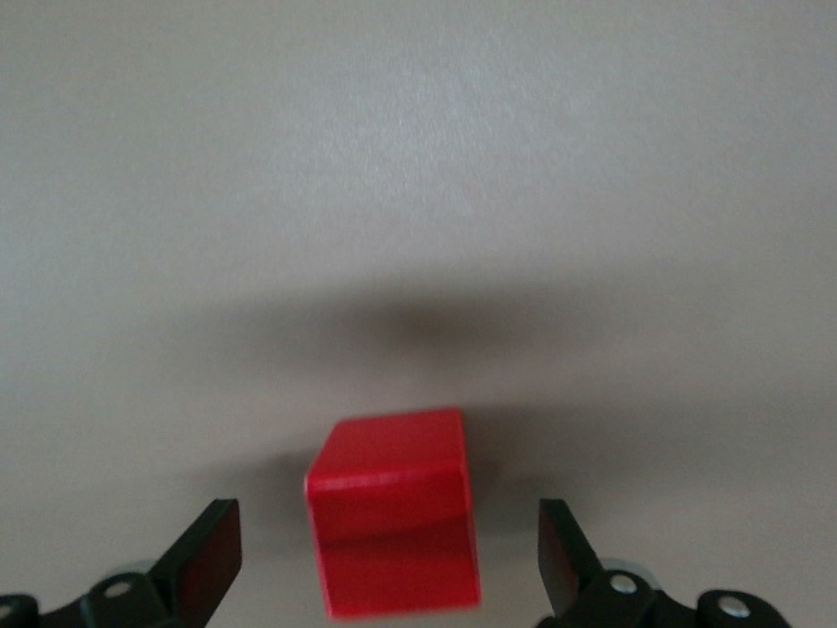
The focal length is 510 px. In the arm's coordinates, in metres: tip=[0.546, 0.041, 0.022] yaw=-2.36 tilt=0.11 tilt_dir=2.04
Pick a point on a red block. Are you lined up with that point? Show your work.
Red block: pixel (392, 523)
Spot straight below the gripper: (390, 511)
Error right in the image ≈ 0.002 m
Error up in the image ≈ 0.004 m
Image right, in the arm's axes = (cos(yaw), sin(yaw)) = (cos(-2.36), sin(-2.36)) = (-0.710, -0.704)
Image up, in the arm's axes = (-sin(yaw), cos(yaw)) = (0.704, -0.710)
Move = error right × image right + error up × image up = 0.002 × (-0.710, -0.704) + 0.004 × (0.704, -0.710) = (0.001, -0.004) m
Target = tip + move = (0.546, 0.041) + (0.001, -0.004) = (0.547, 0.037) m
Length of the move = √(0.001² + (-0.004)²) = 0.004 m
Lined up (within 0.02 m)? 0.004 < 0.02, so yes
